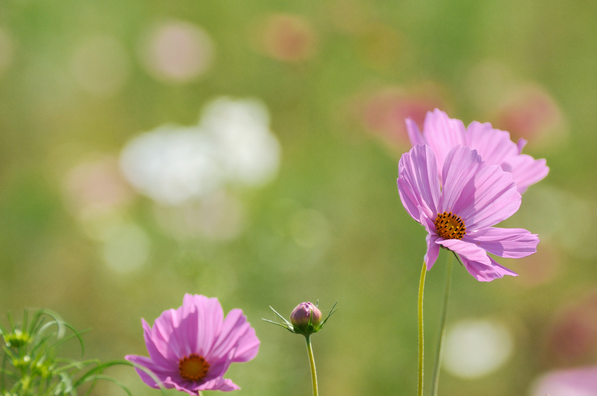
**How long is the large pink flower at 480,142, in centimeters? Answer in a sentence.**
The real-world length of the large pink flower at 480,142 comes to approximately 7.2 cm.

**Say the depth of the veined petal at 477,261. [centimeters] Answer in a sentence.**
The scene depth at the veined petal at 477,261 is 34.5 cm.

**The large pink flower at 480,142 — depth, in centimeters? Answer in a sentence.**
The camera sees the large pink flower at 480,142 at a depth of 40.1 cm.

